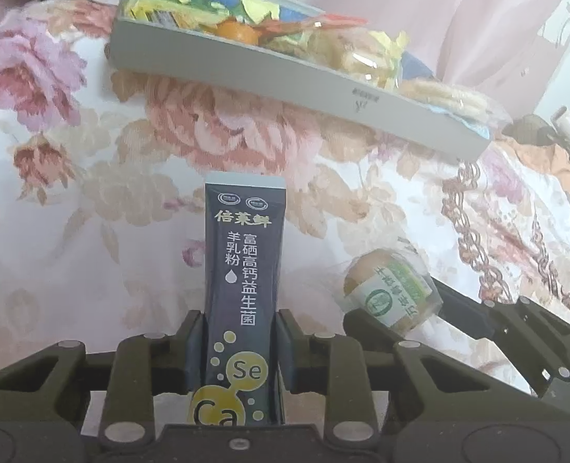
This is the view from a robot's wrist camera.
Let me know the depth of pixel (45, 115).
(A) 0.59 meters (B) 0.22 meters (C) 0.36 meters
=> (B)
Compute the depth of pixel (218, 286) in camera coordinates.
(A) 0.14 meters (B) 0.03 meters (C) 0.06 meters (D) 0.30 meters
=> (A)
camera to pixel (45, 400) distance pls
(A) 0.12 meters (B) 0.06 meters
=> (B)
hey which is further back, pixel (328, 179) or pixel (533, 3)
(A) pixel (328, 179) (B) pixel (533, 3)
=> (B)
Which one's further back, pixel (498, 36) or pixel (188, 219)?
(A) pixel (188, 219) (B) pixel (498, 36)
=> (B)
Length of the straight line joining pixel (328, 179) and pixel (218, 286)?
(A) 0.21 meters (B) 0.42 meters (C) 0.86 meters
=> (A)
